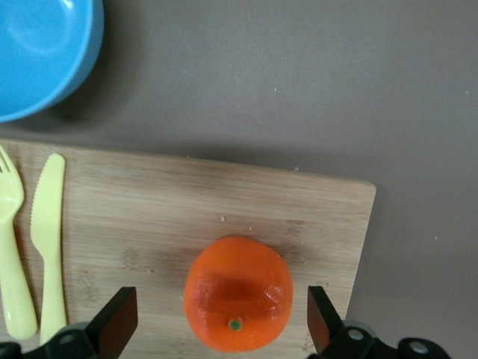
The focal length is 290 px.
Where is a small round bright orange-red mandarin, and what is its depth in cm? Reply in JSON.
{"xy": [239, 293], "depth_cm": 17.3}
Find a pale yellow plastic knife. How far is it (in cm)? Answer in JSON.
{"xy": [47, 239], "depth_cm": 21.5}
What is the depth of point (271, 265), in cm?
18.9
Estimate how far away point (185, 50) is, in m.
0.204
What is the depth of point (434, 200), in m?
0.234
